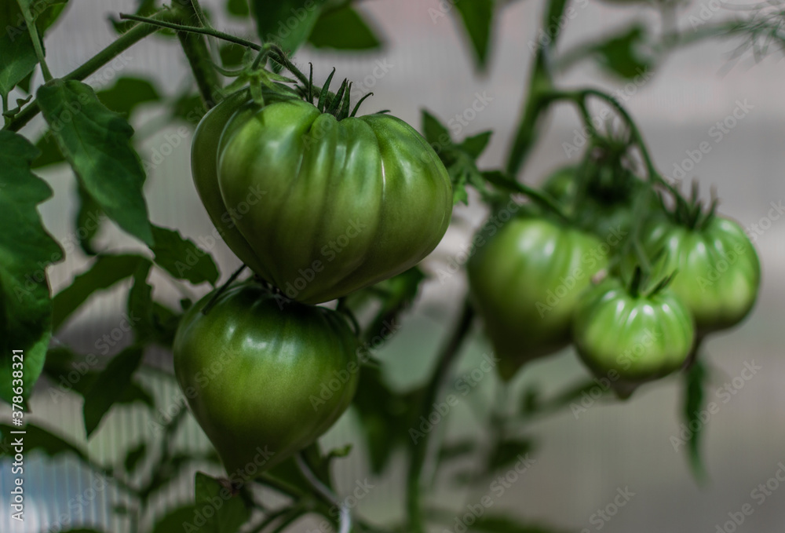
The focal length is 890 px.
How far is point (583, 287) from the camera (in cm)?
49.7
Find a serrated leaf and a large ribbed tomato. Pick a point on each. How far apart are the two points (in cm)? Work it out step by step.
Serrated leaf: pixel (97, 152), depth ~ 33.6 cm
Large ribbed tomato: pixel (323, 195), depth ~ 32.8 cm
Gap across the image ~ 8.7 cm
Depth gap = 33.6 - 32.8 = 0.8 cm
Straight-line distance = sqrt(gap across the image**2 + depth gap**2) = sqrt(8.7**2 + 0.8**2) = 8.7 cm
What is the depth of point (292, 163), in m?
0.326
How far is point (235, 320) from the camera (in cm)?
37.6
